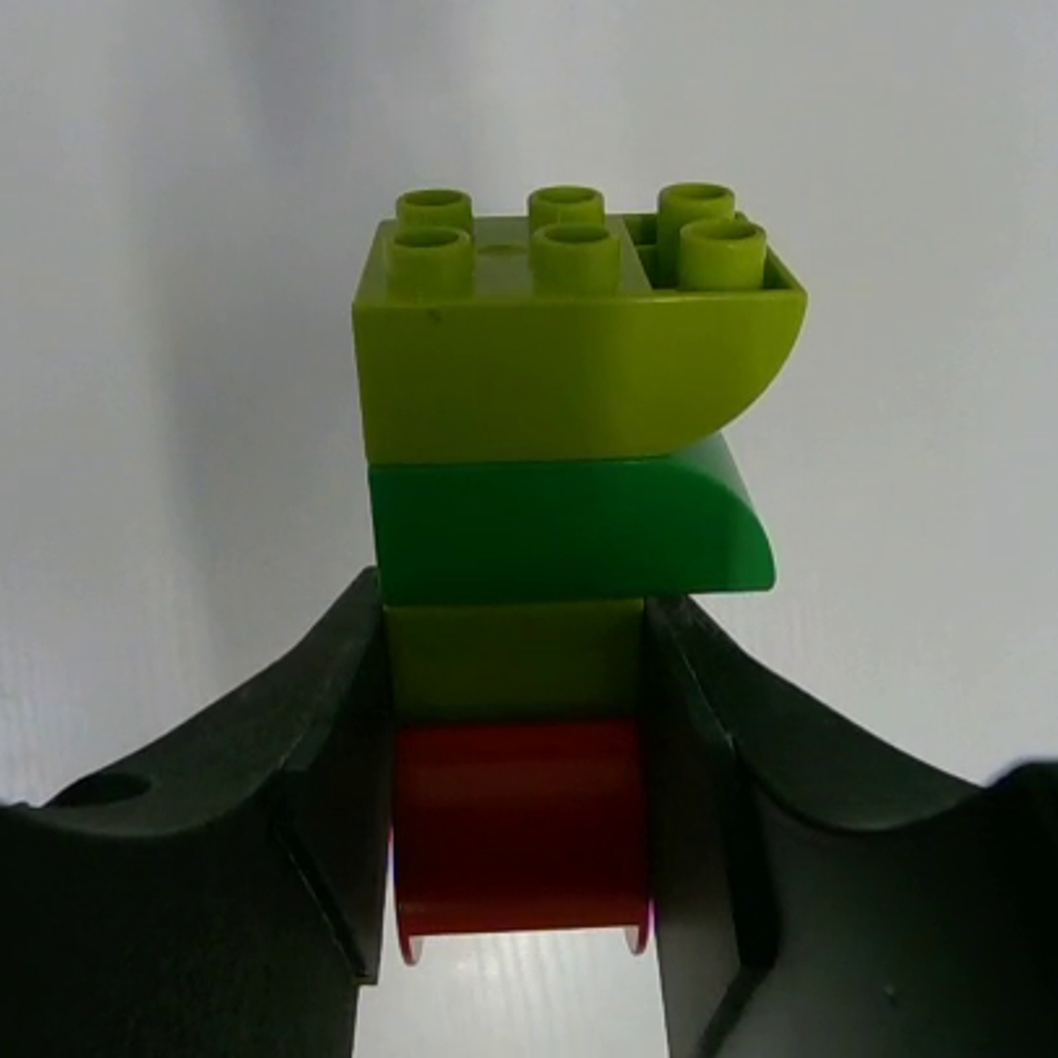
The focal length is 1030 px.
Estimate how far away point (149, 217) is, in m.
0.296
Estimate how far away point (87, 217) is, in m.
0.293
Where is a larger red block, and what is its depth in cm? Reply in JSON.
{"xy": [514, 816], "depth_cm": 12.4}
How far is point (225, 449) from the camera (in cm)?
29.8
